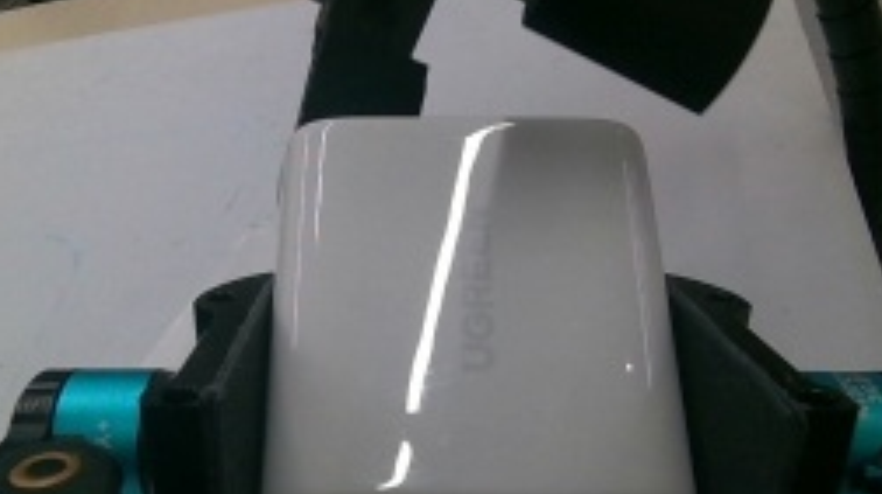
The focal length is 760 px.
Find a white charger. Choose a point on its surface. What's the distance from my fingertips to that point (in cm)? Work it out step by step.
Where the fingertips would meet: pixel (460, 376), depth: about 11.4 cm
White charger: pixel (474, 411), depth: about 7.6 cm
Forward = object depth - fingertip depth = 7.6 - 11.4 = -3.8 cm
Right of the fingertips: about -0.2 cm
Down from the fingertips: about 0.1 cm
Total distance = sqrt(forward^2 + right^2 + down^2) = sqrt((-3.8)^2 + (-0.2)^2 + 0.1^2) = 3.8 cm
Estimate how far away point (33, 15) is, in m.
0.56
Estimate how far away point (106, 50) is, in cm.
47.2
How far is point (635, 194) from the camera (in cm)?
8.5
